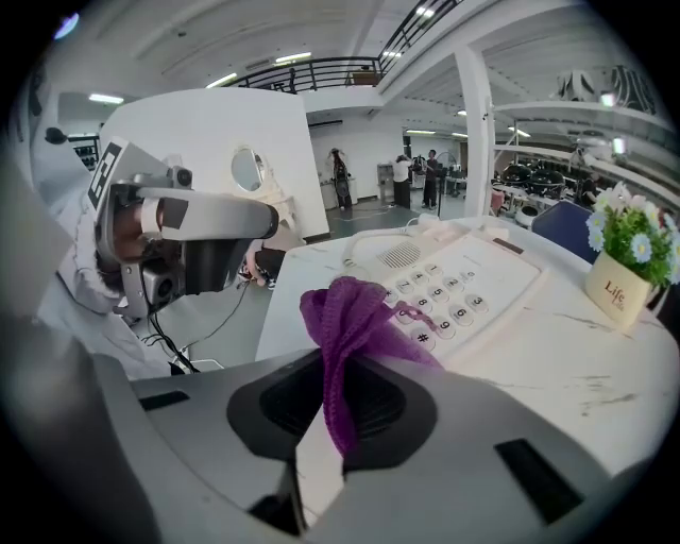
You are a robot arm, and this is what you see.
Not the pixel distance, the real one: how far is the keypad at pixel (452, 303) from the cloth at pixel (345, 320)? 9.6 centimetres
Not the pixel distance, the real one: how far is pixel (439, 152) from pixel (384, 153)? 212.7 centimetres
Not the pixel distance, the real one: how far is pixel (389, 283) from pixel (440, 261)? 6.4 centimetres
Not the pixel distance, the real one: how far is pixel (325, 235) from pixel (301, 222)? 44.4 centimetres
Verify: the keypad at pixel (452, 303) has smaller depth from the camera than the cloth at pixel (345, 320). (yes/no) no
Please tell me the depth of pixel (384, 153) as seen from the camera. 414.9 centimetres
